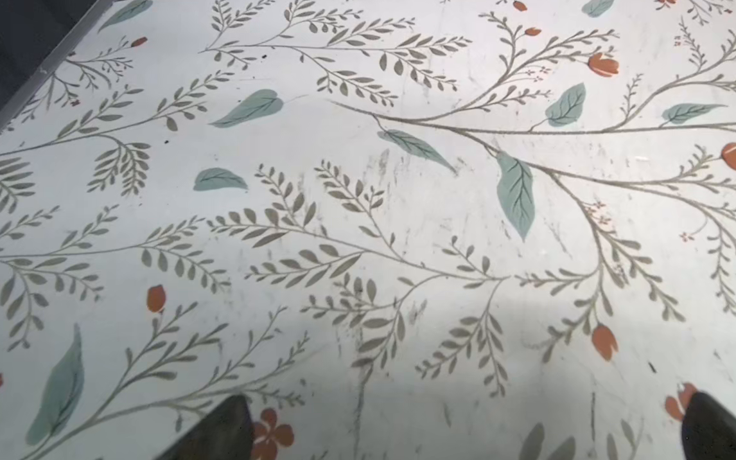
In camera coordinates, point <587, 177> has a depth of 16.4 centimeters.
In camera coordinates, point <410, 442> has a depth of 13.6 centimeters.
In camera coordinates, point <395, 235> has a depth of 16.9 centimeters.
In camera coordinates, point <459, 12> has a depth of 23.0 centimeters.
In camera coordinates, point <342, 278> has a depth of 16.6 centimeters.
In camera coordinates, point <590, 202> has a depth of 15.8 centimeters.
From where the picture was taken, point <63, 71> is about 25.4 centimeters away.
